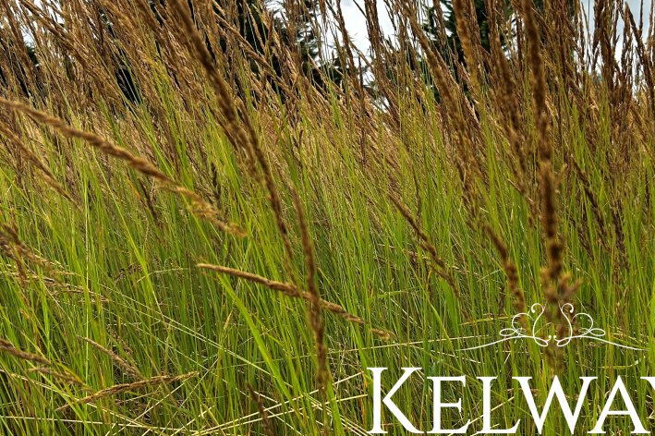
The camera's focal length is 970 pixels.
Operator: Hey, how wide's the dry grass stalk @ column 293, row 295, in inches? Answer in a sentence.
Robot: Side to side, the width of the dry grass stalk @ column 293, row 295 is about 0.5 inches.
